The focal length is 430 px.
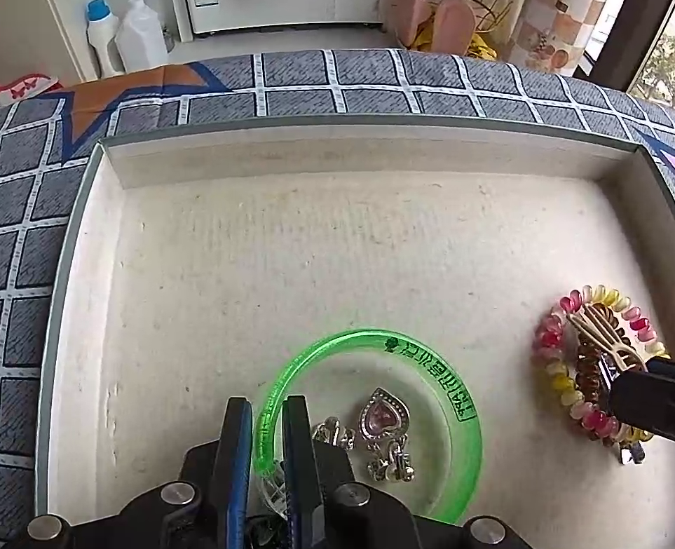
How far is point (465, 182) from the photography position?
0.683 ft

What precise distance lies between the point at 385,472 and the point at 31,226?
7.90 inches

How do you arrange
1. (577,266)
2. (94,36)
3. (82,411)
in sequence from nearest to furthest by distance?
1. (82,411)
2. (577,266)
3. (94,36)

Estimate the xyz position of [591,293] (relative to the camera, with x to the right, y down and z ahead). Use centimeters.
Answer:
(11.3, 0.7, 16.8)

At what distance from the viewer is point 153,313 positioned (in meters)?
0.163

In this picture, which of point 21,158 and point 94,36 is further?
point 94,36

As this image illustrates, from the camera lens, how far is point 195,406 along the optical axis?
147mm

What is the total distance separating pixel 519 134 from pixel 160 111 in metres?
0.191

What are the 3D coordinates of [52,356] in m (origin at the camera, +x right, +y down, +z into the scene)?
(-0.096, 0.027, 0.122)

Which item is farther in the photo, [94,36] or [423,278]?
[94,36]

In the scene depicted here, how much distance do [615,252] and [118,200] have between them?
0.255m

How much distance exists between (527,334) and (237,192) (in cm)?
14.3

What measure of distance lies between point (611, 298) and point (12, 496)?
0.267 metres

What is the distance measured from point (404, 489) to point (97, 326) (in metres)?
0.134

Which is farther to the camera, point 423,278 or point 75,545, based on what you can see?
point 423,278

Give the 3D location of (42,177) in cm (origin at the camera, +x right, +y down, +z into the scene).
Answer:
(-16.0, -5.7, 19.5)

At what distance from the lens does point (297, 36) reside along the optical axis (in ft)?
3.873

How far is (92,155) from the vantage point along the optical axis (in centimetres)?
15.9

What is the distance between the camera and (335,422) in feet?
0.484

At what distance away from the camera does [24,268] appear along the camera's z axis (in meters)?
0.169

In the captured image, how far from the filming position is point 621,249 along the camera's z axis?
20.1 centimetres

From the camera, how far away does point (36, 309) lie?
0.161m

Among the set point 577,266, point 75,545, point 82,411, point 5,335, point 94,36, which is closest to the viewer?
point 75,545
